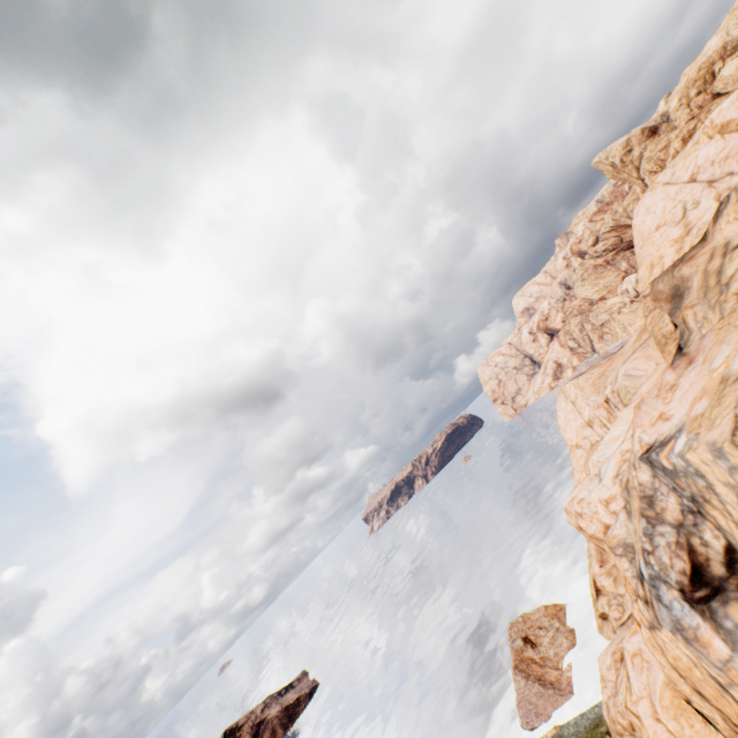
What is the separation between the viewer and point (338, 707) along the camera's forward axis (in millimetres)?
72000

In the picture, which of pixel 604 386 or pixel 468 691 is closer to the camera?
pixel 604 386

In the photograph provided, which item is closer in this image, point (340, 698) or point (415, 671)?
point (415, 671)

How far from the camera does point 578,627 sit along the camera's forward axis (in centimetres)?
4072

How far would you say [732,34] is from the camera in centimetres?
7694

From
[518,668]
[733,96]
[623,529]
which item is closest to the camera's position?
[623,529]

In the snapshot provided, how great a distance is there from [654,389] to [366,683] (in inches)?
3325

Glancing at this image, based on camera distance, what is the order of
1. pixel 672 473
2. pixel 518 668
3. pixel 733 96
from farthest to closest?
pixel 518 668 > pixel 733 96 > pixel 672 473

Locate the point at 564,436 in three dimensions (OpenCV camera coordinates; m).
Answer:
(22.94, 7.92, 43.31)

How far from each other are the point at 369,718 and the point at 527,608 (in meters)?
33.5

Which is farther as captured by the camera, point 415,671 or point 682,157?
point 415,671

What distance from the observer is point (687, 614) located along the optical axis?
998 centimetres

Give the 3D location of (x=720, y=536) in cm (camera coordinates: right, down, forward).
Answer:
(915, 437, 962)

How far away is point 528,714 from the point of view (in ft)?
118

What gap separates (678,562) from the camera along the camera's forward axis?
411 inches

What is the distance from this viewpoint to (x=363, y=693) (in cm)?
6825

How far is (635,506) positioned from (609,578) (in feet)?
113

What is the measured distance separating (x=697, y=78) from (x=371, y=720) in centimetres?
13974

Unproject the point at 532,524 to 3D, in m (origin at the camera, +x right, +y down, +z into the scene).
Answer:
(30.68, 29.16, 69.38)

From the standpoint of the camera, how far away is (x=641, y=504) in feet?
37.3

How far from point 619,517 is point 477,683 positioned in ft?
153

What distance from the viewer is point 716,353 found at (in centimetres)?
977

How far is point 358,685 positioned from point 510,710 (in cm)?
4613
